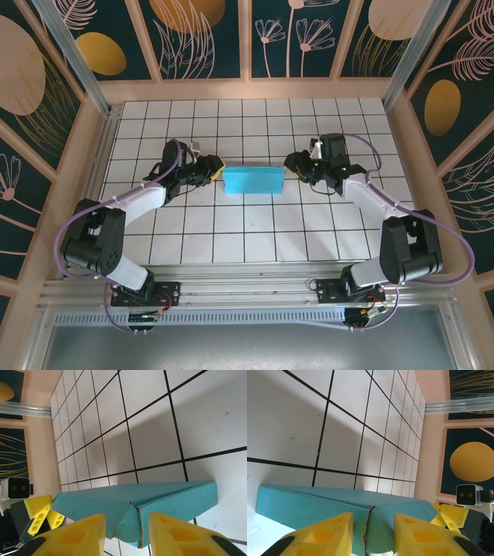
In this picture, how far from the camera is the box at (115,505)? Round it.
Answer: It's 12 centimeters away.
